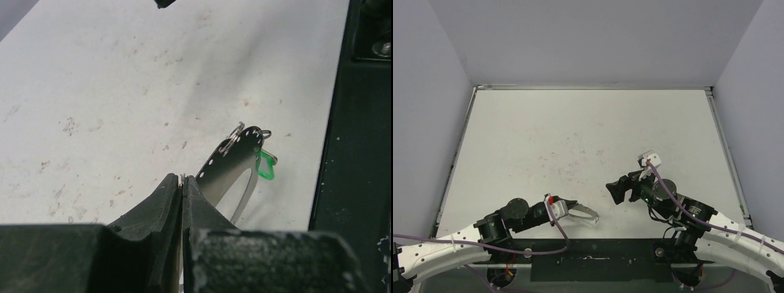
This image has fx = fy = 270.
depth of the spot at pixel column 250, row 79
approx. 362 millimeters
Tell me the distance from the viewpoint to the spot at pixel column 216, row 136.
approx. 329 millimeters
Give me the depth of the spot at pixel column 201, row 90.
approx. 373 millimeters
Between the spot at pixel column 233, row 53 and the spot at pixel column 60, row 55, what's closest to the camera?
the spot at pixel column 233, row 53
